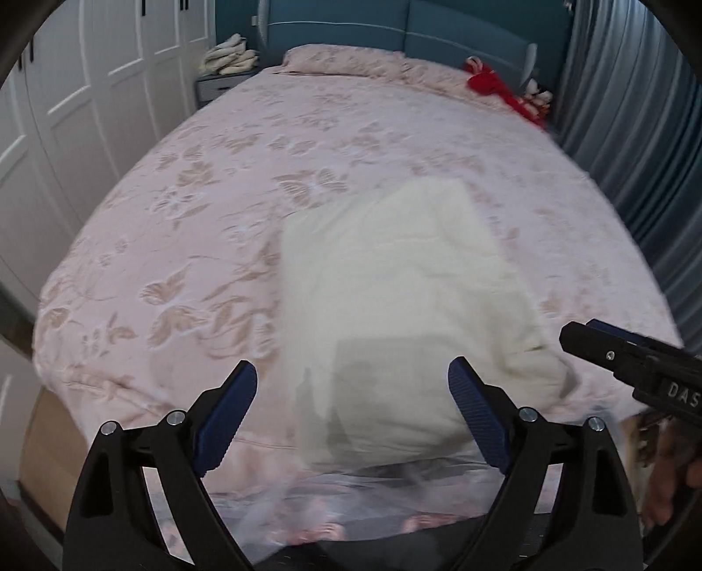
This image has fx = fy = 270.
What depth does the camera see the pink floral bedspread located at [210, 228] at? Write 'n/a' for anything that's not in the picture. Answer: Approximately 386 mm
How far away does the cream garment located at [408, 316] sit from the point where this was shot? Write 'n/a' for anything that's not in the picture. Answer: Approximately 185 mm
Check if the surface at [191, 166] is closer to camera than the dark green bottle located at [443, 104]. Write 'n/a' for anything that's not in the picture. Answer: n/a
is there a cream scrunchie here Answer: No
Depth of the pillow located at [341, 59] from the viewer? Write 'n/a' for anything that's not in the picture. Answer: Approximately 1067 mm
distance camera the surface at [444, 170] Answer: Approximately 567 mm
